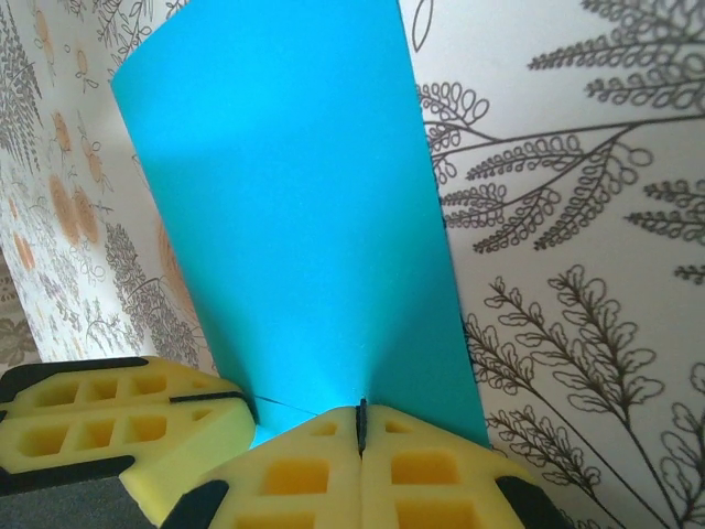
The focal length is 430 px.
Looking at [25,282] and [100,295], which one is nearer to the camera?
[100,295]

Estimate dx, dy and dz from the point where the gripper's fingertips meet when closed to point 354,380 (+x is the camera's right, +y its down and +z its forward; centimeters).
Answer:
(-0.2, -1.0, 0.3)

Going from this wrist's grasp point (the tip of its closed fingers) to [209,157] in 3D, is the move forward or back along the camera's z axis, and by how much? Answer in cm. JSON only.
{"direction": "forward", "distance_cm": 1.8}

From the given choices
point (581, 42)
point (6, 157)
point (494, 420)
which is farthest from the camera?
point (6, 157)

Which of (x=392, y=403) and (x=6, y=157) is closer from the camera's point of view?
(x=392, y=403)

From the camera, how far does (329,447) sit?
2.85 inches

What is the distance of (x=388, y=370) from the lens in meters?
0.087

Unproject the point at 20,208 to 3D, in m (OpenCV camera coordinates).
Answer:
(-0.266, -0.044, 0.337)

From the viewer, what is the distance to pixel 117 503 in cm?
10.2

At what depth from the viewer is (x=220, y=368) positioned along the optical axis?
146 mm

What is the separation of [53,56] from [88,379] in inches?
5.44

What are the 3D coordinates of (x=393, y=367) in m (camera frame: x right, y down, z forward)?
(0.008, 0.021, 0.086)

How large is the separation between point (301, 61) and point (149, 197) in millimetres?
94

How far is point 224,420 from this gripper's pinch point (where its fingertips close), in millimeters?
51

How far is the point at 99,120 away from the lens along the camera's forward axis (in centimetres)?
16.1

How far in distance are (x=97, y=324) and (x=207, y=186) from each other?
196 millimetres

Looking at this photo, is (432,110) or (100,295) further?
(100,295)

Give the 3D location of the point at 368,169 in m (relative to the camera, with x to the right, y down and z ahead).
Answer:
(0.002, -0.017, 0.076)

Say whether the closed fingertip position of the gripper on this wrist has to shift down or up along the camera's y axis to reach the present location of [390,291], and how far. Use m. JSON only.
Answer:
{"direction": "up", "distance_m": 0.030}

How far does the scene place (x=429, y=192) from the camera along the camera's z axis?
0.069 m

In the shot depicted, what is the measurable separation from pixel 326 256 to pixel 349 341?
19 millimetres

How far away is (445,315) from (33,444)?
0.363 feet

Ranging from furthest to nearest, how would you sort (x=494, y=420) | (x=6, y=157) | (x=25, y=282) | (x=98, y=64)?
(x=25, y=282)
(x=6, y=157)
(x=98, y=64)
(x=494, y=420)

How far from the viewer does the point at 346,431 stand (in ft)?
0.256

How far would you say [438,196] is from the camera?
0.068 m

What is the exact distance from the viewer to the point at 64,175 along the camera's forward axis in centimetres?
21.8

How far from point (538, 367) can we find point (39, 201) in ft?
1.062
